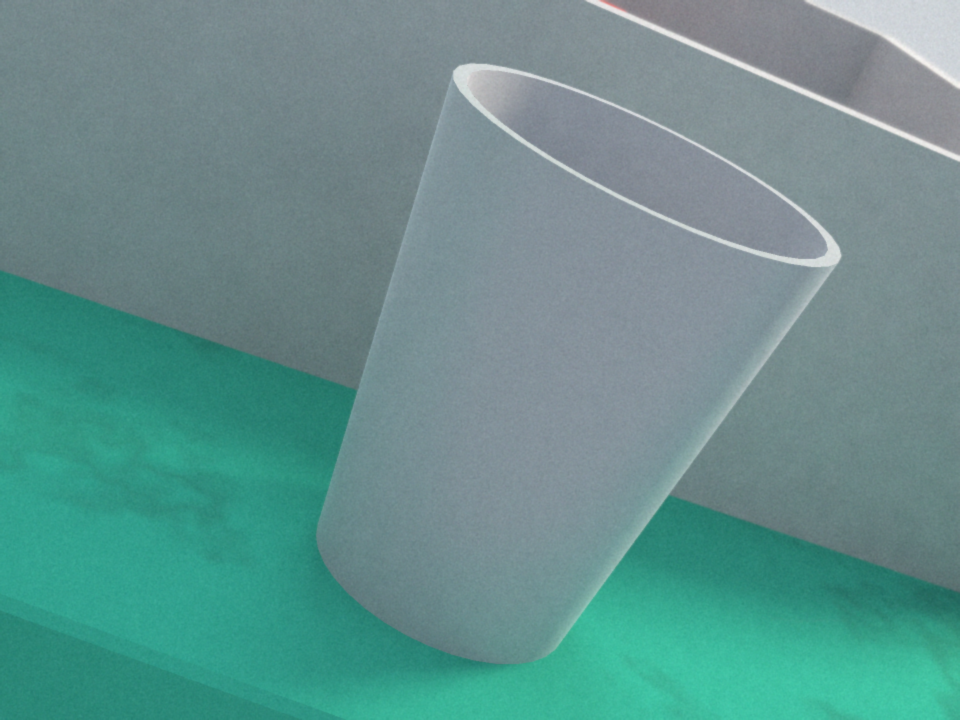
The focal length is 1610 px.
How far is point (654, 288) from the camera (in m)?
0.295
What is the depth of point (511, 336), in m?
0.305
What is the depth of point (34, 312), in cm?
39.7
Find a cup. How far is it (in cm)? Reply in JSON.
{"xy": [550, 359], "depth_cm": 30.4}
